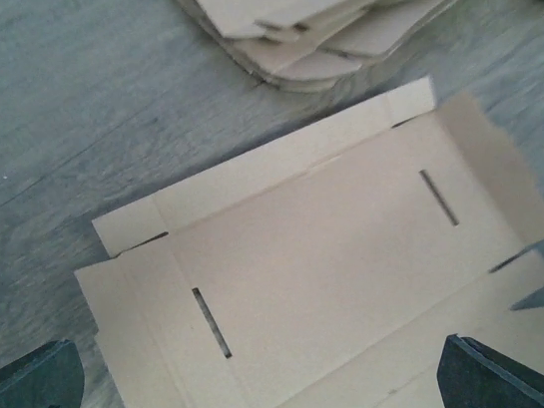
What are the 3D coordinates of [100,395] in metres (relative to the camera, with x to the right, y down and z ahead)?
(-0.104, 0.116, 0.226)

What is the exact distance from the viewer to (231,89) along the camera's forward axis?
12.80 inches

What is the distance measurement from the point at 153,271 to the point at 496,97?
0.334 meters

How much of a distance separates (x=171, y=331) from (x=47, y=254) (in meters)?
0.098

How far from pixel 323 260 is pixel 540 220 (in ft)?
0.608

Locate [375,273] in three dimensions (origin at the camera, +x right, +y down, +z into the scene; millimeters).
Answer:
(74, 50, 282)

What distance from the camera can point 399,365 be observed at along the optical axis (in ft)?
0.850

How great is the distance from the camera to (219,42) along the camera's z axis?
0.338m

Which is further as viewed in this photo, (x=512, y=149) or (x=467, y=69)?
(x=467, y=69)

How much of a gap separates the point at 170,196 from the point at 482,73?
1.006 ft

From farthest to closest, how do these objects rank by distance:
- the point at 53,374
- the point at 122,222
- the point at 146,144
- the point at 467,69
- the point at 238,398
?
the point at 467,69 > the point at 146,144 > the point at 122,222 > the point at 238,398 > the point at 53,374

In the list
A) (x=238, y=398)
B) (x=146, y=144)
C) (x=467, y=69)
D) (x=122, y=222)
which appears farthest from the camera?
(x=467, y=69)

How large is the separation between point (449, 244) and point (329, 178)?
0.104 meters

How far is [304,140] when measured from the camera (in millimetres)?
305

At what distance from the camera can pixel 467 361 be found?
8.3cm

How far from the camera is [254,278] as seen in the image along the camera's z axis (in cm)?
26.8

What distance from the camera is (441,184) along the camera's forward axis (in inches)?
12.55

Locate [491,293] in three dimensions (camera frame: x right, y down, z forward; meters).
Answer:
(0.162, 0.066, 0.289)

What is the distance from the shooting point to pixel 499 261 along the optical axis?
30.0 centimetres

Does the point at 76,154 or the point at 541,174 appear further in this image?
the point at 541,174

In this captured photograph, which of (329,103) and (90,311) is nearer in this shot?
(90,311)

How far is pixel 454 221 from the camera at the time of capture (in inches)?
12.10

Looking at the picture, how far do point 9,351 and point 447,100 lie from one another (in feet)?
1.271
